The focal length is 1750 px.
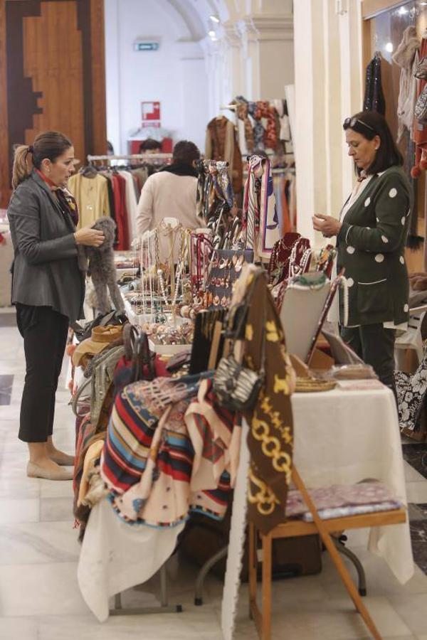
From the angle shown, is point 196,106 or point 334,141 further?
point 196,106

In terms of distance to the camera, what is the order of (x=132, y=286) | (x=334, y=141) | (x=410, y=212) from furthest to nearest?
(x=334, y=141), (x=132, y=286), (x=410, y=212)

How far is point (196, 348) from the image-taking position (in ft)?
19.4

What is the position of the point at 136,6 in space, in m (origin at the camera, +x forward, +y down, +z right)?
(35.68, -6.39, -1.57)

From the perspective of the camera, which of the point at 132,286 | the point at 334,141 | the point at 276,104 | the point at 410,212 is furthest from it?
the point at 276,104

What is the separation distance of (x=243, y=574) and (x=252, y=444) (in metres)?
1.09

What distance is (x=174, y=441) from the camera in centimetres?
564

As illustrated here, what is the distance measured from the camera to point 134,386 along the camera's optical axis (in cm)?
581

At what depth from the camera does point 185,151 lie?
11634mm

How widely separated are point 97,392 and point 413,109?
14.1ft

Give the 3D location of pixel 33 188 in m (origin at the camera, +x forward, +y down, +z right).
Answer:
(7.93, -0.59, -0.81)

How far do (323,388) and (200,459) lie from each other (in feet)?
1.50

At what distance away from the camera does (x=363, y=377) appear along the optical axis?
587 centimetres

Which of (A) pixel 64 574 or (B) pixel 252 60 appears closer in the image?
(A) pixel 64 574

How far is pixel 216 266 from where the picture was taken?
24.2 ft

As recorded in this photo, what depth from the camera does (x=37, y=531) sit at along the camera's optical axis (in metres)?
7.31

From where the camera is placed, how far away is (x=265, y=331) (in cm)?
511

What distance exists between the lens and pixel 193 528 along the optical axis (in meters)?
6.36

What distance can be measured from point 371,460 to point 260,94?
16.6 metres

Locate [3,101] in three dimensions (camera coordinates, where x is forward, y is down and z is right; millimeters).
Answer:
(18712, -2340, -2241)

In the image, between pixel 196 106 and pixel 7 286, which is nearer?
pixel 7 286

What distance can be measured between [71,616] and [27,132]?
44.6 ft

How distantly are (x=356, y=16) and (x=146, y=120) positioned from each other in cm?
2440
